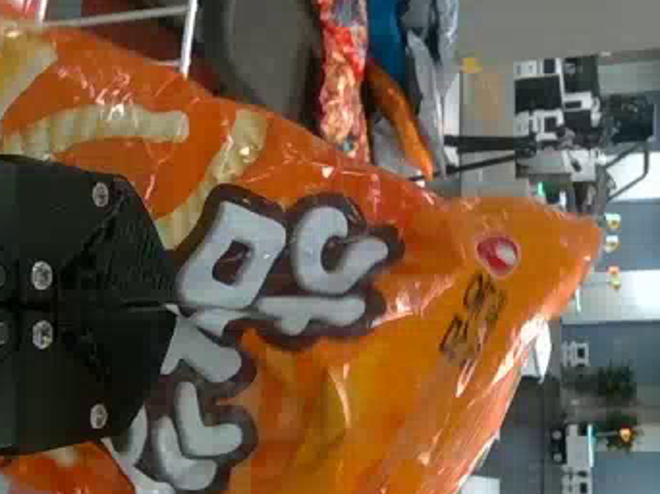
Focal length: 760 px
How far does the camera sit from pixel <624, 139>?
Roughly 202.0 cm.
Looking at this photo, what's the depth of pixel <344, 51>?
Roughly 124.8 cm.
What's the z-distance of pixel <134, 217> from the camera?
Roughly 15.2 cm.
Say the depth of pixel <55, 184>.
Roughly 13.5 cm.
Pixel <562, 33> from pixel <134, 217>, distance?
Roughly 209.1 cm.
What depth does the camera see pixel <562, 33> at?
Roughly 204.7 cm.
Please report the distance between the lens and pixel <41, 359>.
Roughly 13.4 cm.
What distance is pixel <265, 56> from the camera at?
Roughly 106.6 cm.
